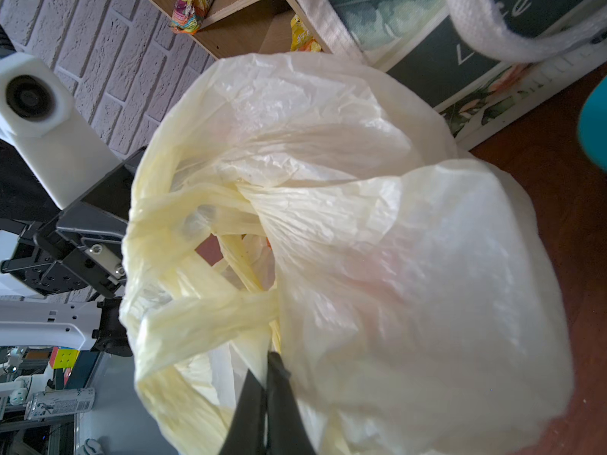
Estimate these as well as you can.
closer: pixel (81, 51) or pixel (246, 363):
Pixel (246, 363).
farther item, pixel (272, 378) vs pixel (287, 159):
Pixel (287, 159).
pixel (324, 80) z-depth:
107 millimeters.
pixel (281, 192) z distance from camera:
99 millimeters.
